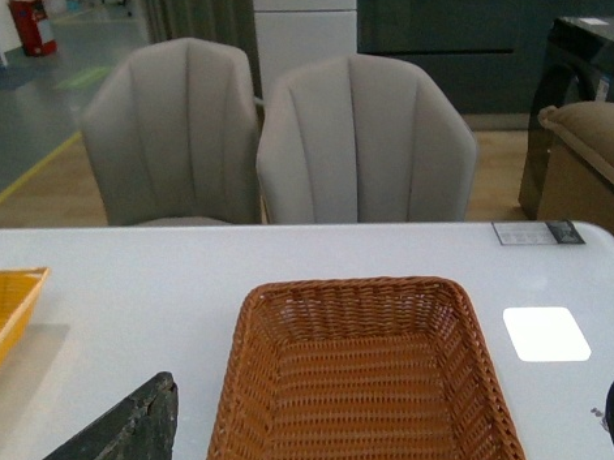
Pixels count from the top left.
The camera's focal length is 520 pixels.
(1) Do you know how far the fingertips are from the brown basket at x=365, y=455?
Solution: Something like 15.4 inches.
